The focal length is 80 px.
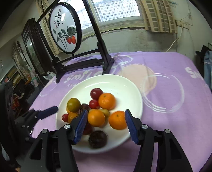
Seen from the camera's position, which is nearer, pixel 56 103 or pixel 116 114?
pixel 116 114

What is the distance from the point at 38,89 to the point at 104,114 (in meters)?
1.996

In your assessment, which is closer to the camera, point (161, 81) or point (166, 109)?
point (166, 109)

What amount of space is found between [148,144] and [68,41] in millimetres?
435

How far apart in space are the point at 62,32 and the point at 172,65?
0.517 metres

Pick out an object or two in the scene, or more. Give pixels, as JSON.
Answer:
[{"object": "bright window", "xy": [116, 10]}]

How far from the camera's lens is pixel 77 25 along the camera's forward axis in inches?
8.05

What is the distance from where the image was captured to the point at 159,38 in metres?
0.609

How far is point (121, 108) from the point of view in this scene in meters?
0.206

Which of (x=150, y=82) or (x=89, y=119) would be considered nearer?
(x=89, y=119)

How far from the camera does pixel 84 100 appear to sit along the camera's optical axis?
0.879 feet

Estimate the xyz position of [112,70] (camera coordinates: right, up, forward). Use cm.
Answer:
(2.8, 8.4, 35.0)

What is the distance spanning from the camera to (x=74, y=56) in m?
0.369

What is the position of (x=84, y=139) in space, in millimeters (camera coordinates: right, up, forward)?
(-56, -121, 170)

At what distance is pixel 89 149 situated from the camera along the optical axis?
12.9 cm

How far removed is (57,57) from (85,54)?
250 millimetres

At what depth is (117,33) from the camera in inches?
29.08

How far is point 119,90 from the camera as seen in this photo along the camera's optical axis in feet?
0.809
